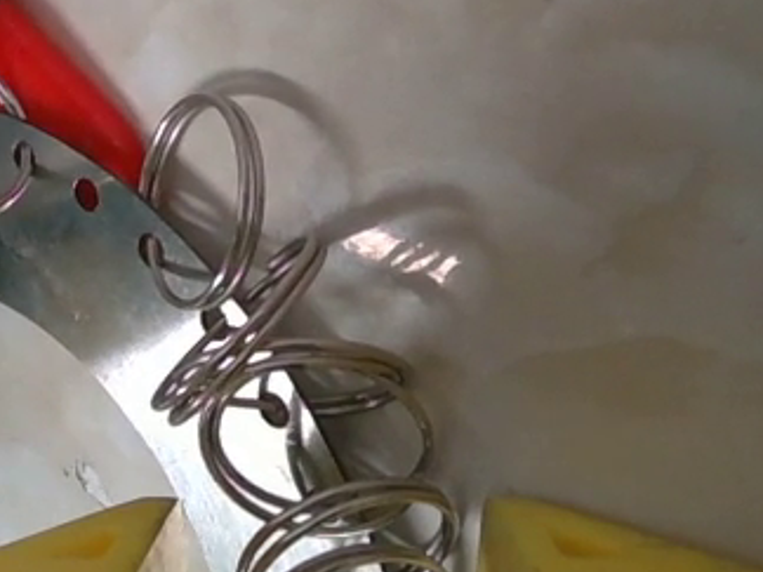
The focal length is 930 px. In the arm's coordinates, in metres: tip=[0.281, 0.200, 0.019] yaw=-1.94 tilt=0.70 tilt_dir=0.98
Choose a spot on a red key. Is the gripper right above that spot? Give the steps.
Red key: at (12, 52)
Where the gripper would land: (370, 515)
Error right in the image ~ -0.055 m
Error up in the image ~ 0.043 m
Image right, in the arm's axes = (cos(yaw), sin(yaw)) = (cos(-1.94), sin(-1.94)) = (-0.361, -0.933)
Image up, in the arm's axes = (-sin(yaw), cos(yaw)) = (0.933, -0.361)
Move = error right * image right + error up * image up = -0.055 * (-0.361, -0.933) + 0.043 * (0.933, -0.361) = (0.060, 0.036) m
Target = tip + move = (0.281, 0.200) + (0.060, 0.036) = (0.341, 0.236) m
Length of the move = sqrt(0.060**2 + 0.036**2) = 0.070 m
Lined up (within 0.02 m)? 0.070 >= 0.02, so no
